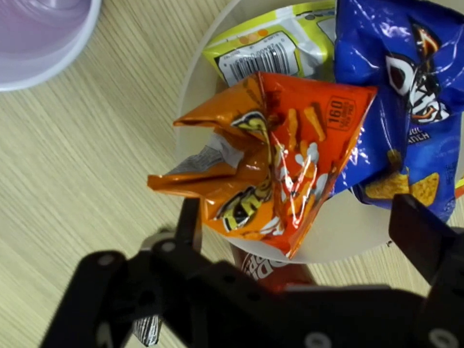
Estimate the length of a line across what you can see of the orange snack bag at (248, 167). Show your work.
Actual size ≈ 8.9 cm
Endpoints: (218, 232), (290, 77)
Size in the image = √((290 - 218)² + (232 - 77)²) = 171 px
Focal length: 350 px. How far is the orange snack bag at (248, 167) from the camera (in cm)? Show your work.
Distance = focal length × actual size / size in the image = 350 × 8.9 / 171 = 18.2 cm
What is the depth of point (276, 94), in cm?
18.4
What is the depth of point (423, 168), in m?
0.204
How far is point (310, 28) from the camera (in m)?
0.198
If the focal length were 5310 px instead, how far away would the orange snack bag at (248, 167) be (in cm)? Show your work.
Distance = focal length × actual size / size in the image = 5310 × 8.9 / 171 = 276.4 cm
